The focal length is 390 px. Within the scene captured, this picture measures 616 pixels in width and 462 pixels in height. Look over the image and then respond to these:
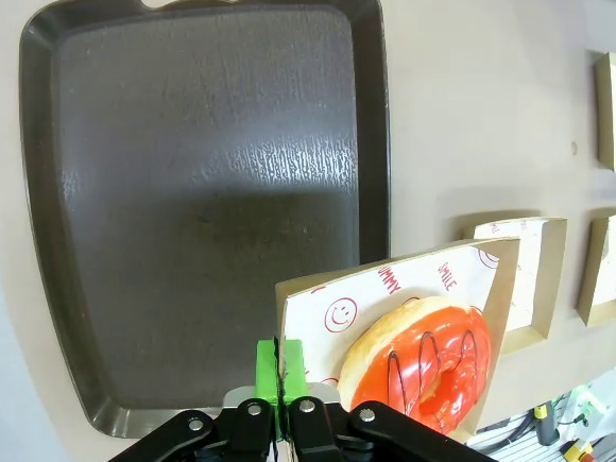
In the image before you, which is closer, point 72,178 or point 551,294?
point 72,178

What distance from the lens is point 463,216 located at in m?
0.354

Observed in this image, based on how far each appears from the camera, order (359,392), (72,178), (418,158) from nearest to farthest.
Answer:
(359,392)
(72,178)
(418,158)

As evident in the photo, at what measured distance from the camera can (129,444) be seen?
1.092 feet

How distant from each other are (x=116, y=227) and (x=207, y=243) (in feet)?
0.255

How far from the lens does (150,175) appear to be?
28.4 centimetres

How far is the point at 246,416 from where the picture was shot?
0.095 metres

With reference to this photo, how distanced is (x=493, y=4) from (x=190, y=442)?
1.398 feet

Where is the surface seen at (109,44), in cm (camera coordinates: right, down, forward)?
(-15.6, -15.1, 25.4)

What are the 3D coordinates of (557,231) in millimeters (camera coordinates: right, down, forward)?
(271, -2, 359)

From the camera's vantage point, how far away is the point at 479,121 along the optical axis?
1.105 feet

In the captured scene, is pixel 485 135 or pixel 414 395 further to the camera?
pixel 485 135

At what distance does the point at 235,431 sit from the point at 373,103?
27.0 cm

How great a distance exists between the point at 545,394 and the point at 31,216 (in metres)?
0.651

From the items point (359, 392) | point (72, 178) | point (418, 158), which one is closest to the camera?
point (359, 392)

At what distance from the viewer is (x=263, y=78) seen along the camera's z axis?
287 mm

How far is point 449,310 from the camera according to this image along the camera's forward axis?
16.6cm

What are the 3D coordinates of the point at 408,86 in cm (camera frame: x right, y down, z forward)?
(8.9, -12.7, 31.6)

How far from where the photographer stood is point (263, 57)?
0.284m

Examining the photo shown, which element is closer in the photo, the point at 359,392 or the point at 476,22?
the point at 359,392

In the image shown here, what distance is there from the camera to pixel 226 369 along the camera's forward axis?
334 mm

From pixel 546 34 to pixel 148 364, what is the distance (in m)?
0.537

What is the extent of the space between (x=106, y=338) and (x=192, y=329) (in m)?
0.082
